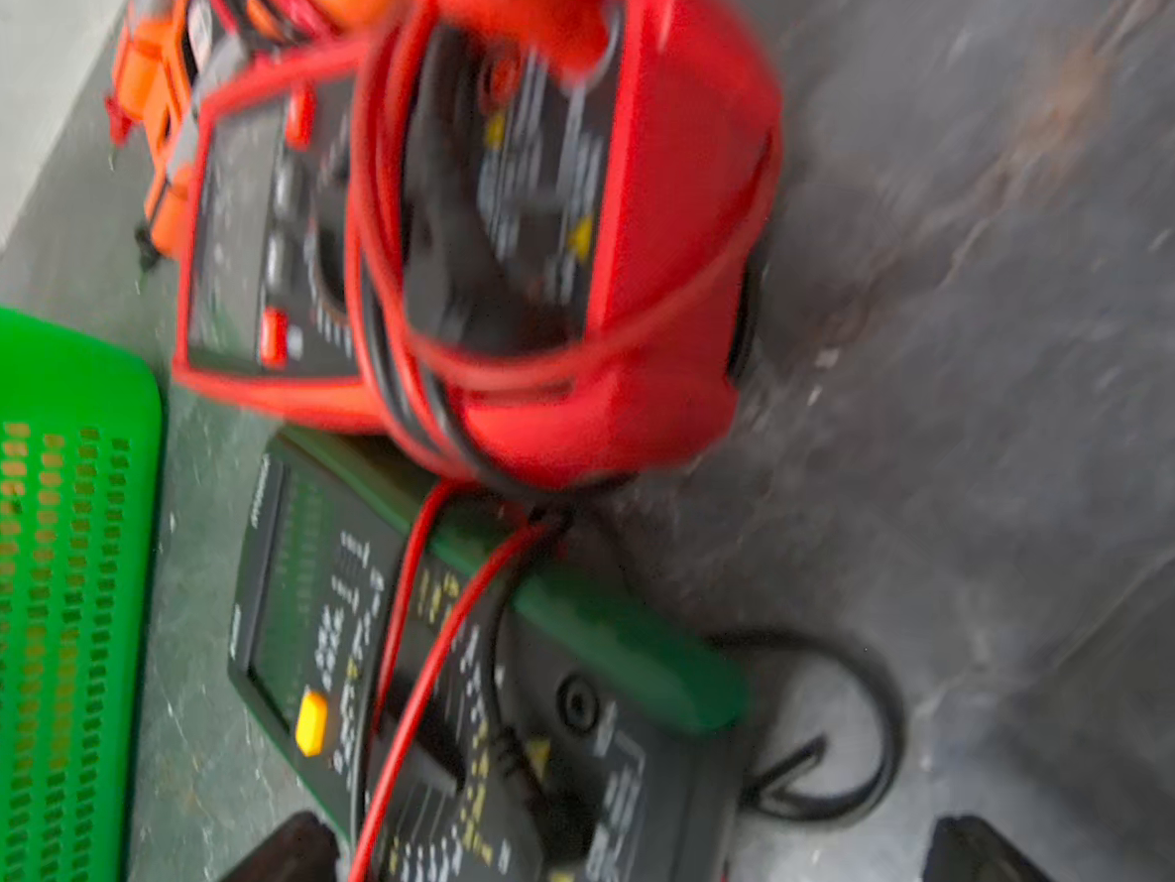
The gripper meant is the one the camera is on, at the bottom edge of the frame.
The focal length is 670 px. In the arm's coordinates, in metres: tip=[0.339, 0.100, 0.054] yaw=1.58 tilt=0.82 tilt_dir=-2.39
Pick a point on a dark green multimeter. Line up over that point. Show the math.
Dark green multimeter: pixel (623, 702)
Going straight down, the gripper lands at: (671, 828)
Gap right in the picture ≈ -0.010 m
Gap up in the picture ≈ 0.016 m
Picture right, in the arm's axes = (cos(yaw), sin(yaw)) = (cos(1.58), sin(1.58)) = (-0.009, 1.000)
Picture up, in the arm's axes = (-sin(yaw), cos(yaw)) = (-1.000, -0.009)
Move = gap right * picture right + gap up * picture up = -0.010 * (-0.009, 1.000) + 0.016 * (-1.000, -0.009) = (-0.016, -0.010) m
Goal = tip + move = (0.339, 0.100) + (-0.016, -0.010) = (0.323, 0.090) m
Distance to move = sqrt((-0.016)^2 + (-0.010)^2) = 0.019 m
Lined up already (within 0.02 m)? 0.019 < 0.02, so yes
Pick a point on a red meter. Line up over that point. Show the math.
Red meter: pixel (372, 223)
Going straight down, the gripper lands at: (671, 828)
Gap right in the picture ≈ -0.027 m
Gap up in the picture ≈ 0.082 m
Picture right, in the arm's axes = (cos(yaw), sin(yaw)) = (cos(1.58), sin(1.58)) = (-0.009, 1.000)
Picture up, in the arm's axes = (-sin(yaw), cos(yaw)) = (-1.000, -0.009)
Move = gap right * picture right + gap up * picture up = -0.027 * (-0.009, 1.000) + 0.082 * (-1.000, -0.009) = (-0.082, -0.028) m
Goal = tip + move = (0.339, 0.100) + (-0.082, -0.028) = (0.257, 0.072) m
Distance to move = sqrt((-0.082)^2 + (-0.028)^2) = 0.087 m
Lined up already (within 0.02 m)? 0.087 >= 0.02, so no
